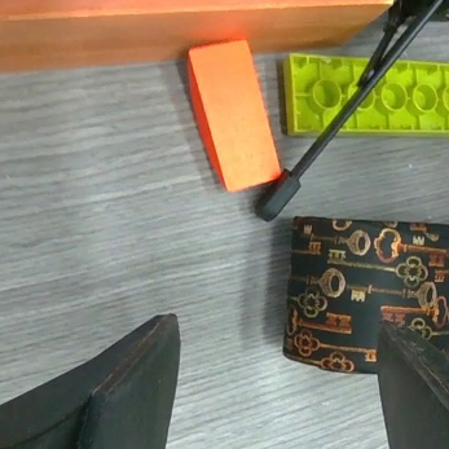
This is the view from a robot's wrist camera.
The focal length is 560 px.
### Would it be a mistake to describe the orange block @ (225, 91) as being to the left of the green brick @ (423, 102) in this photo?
no

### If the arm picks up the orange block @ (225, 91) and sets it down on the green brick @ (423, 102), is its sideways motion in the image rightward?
yes

